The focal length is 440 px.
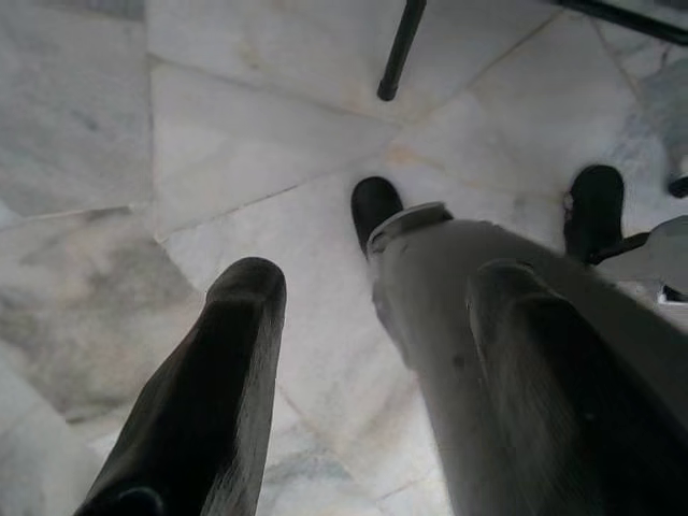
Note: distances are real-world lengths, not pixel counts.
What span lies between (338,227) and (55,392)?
496 mm

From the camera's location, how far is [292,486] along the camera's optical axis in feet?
2.237

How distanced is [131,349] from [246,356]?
2.180 feet

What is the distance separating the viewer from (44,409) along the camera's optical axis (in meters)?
0.667

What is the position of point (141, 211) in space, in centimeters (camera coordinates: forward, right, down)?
(60.6, -28.6, -6.4)

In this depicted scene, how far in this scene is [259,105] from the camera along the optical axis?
0.577 meters

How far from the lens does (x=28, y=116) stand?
0.584m

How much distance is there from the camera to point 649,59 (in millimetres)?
563

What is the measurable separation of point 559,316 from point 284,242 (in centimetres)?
55.0

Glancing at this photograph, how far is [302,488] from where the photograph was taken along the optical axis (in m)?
0.683

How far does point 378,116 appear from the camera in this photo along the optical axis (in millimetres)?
578

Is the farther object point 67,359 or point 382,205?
point 67,359

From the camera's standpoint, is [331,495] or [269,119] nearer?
[269,119]

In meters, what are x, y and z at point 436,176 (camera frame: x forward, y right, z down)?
(0.593, 0.119, -0.108)

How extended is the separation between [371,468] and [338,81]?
0.563 m

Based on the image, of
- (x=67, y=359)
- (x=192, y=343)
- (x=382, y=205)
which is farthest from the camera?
(x=67, y=359)

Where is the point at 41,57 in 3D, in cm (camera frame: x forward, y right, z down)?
(56.8, -39.8, -25.9)

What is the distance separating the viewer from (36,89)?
576 mm

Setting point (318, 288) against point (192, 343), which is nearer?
point (192, 343)

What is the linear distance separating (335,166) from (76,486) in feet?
2.113

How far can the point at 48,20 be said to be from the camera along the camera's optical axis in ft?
1.835

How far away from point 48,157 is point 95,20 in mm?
189

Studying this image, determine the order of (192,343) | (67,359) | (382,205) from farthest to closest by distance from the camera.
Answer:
(67,359) → (382,205) → (192,343)
